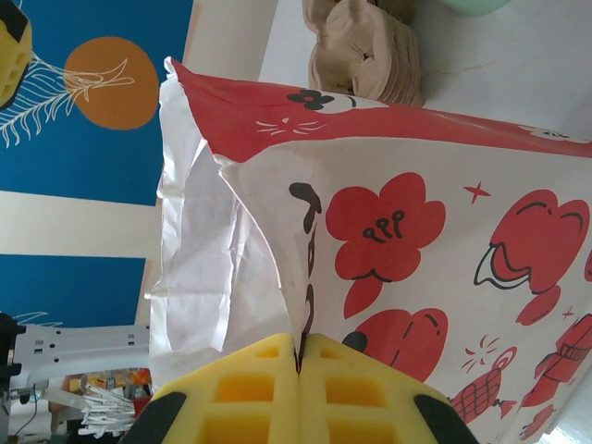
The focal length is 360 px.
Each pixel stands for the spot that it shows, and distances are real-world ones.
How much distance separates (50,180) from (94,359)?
371mm

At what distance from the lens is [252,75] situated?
2.583 feet

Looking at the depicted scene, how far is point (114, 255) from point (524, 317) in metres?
0.780

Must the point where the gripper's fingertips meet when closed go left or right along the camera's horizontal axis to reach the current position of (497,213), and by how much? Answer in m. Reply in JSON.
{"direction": "right", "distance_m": 0.076}

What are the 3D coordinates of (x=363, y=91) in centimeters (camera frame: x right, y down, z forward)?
(7.4, -13.9, 38.4)

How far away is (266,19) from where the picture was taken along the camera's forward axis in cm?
76.1

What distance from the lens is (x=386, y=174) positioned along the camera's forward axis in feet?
0.367

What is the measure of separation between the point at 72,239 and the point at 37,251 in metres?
0.063

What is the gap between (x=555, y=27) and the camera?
0.287 m

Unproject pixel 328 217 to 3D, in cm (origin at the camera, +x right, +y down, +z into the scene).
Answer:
(1.0, -0.1, 10.4)

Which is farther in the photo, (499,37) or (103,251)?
(103,251)

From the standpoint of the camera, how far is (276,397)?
0.062 metres

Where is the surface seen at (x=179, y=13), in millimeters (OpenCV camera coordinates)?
(-213, -389, 671)

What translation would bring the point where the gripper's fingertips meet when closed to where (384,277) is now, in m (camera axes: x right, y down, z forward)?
(0.029, -0.015, 0.030)

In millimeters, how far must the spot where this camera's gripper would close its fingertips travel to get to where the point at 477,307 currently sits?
96

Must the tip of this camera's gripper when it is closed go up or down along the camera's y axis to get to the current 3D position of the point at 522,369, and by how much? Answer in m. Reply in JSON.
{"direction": "down", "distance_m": 0.046}

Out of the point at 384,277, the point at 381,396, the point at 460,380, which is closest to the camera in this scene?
the point at 381,396

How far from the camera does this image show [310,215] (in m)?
0.094

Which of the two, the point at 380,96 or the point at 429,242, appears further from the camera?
the point at 380,96

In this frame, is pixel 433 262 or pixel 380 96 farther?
pixel 380 96

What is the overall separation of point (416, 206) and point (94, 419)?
0.988m

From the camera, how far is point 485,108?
1.078 feet

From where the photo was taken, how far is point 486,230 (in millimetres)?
138

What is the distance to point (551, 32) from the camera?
0.947 feet

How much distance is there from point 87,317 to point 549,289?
87.1 cm

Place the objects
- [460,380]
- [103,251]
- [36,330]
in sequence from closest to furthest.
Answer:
[460,380] < [36,330] < [103,251]

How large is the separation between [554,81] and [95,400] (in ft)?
3.312
